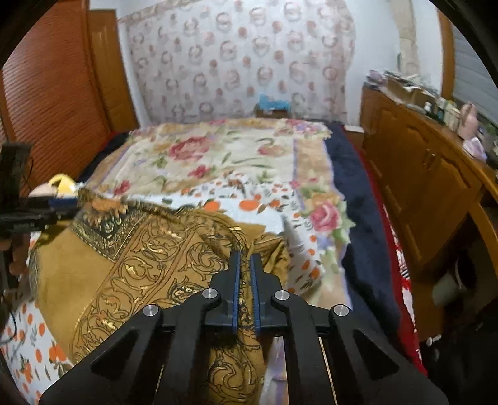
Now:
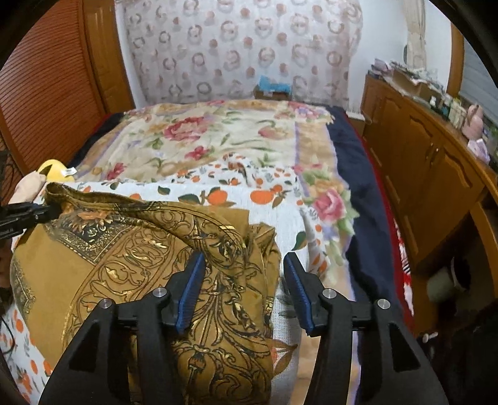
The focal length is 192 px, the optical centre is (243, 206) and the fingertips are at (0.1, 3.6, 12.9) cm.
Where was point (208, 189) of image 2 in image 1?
[204, 200]
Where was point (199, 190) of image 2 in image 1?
[198, 201]
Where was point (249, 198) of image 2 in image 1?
[238, 206]
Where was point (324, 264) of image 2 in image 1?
[316, 271]
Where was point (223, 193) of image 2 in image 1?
[217, 203]
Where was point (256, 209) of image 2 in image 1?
[244, 215]
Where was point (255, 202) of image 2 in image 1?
[243, 210]
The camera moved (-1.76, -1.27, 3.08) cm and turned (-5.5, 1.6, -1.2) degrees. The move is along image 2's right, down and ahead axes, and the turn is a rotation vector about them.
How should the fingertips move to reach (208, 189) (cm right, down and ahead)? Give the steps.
Match in image 1: (204, 200)
Lens distortion: small
Without the rotation = (204, 200) rotated by (5.5, -1.6, 1.2) degrees = (198, 180)
Shift in x = 198 - 208 = -10 px
Pixels from centre = 198 - 243 = -45 px
Depth = (focal length * move right - pixels from centre * move ahead) / shift = (192 * (-1.76) - (-45) * 3.08) / (-10) = (-337.92 - (-138.6)) / (-10) = -199.32 / (-10) = 19.9 cm
Right of the camera = (x - centre x) * depth / focal length = (208 - 243) * 19.9 / 192 = -3.6 cm
Down from the camera = (y - centre y) * depth / focal length = (189 - 206) * 19.9 / 192 = -1.8 cm
From the fingertips = (right, down, depth) - fingertips = (-3.6, -1.8, 19.9) - (0.1, 3.6, 12.9) = (-3.7, -5.4, 7.0) cm
If I closed now, would that point be between the fingertips? no
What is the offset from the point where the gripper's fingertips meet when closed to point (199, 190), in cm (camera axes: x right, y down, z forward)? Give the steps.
Match in image 1: (198, 201)
Lens distortion: small
Without the rotation = (198, 201) rotated by (5.5, -1.6, 1.2) degrees = (192, 181)
Shift in y = 181 - 190 = -9 px, too small to triangulate
Estimated depth: about 19.6 cm
Right of the camera = (x - centre x) * depth / focal length = (199 - 243) * 19.6 / 192 = -4.5 cm
Down from the camera = (y - centre y) * depth / focal length = (190 - 206) * 19.6 / 192 = -1.6 cm
From the fingertips = (right, down, depth) - fingertips = (-4.5, -1.6, 19.6) - (0.1, 3.6, 12.9) = (-4.6, -5.2, 6.7) cm
If I closed now, would that point be between the fingertips? no
